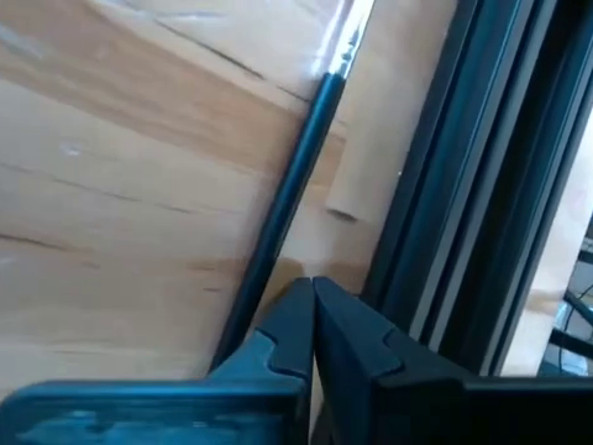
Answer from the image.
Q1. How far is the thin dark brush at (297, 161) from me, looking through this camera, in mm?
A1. 101

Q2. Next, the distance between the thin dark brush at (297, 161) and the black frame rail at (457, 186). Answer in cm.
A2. 5

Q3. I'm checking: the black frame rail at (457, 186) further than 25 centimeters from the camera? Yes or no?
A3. no

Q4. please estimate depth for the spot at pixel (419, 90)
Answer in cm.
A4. 13

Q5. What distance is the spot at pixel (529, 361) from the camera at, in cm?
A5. 22

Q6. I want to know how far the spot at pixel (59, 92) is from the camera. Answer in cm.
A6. 7

